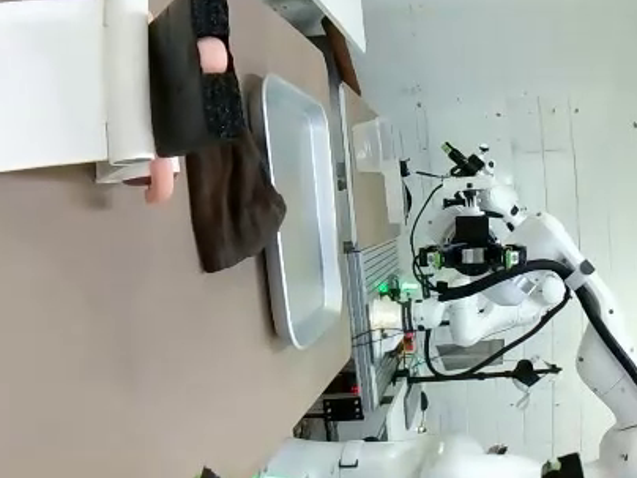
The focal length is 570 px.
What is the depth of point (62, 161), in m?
0.290
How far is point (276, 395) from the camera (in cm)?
72.0
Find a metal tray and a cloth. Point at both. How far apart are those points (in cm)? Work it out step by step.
Metal tray: pixel (286, 117), depth ≈ 81.3 cm
Cloth: pixel (237, 210), depth ≈ 59.0 cm
Gap in the image plane ≈ 17.3 cm
Depth gap = 81.3 - 59.0 = 22.3 cm
Straight-line distance = sqrt(gap in the image plane^2 + depth gap^2) = sqrt(17.3^2 + 22.3^2) = 28.2 cm
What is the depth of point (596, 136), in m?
3.500
